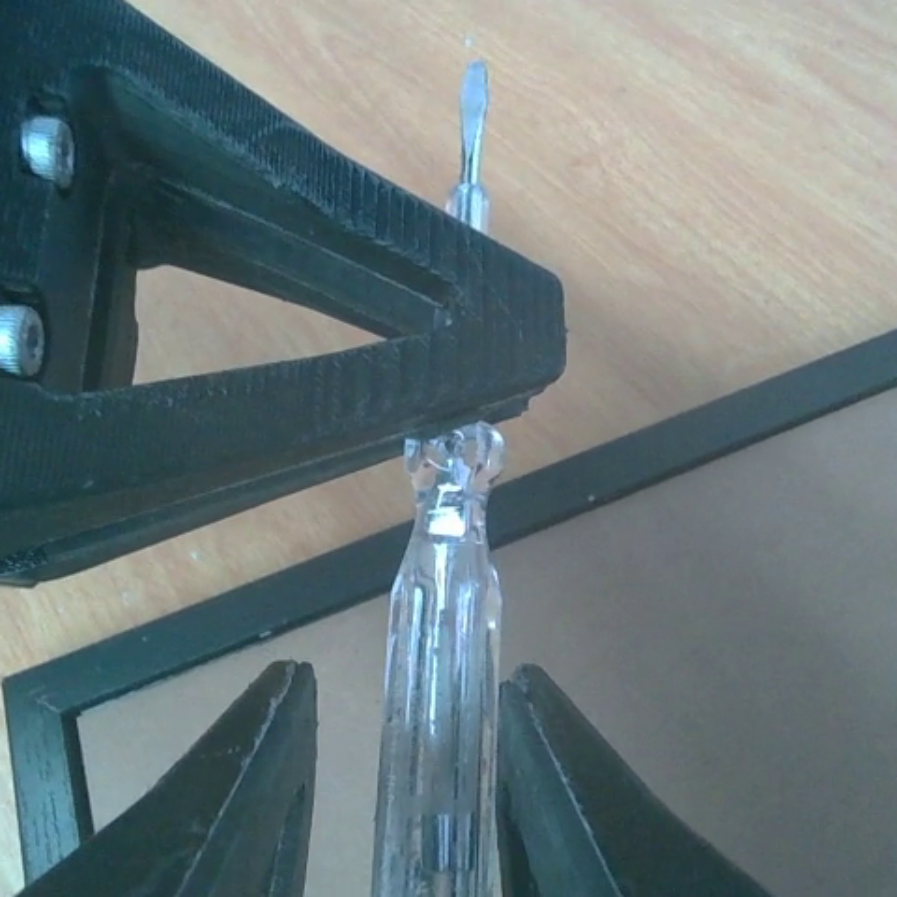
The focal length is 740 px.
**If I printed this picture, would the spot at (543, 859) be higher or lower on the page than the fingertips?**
lower

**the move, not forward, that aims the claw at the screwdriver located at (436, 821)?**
0.4 centimetres to the right, 1.3 centimetres down

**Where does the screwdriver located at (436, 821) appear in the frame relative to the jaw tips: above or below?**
below

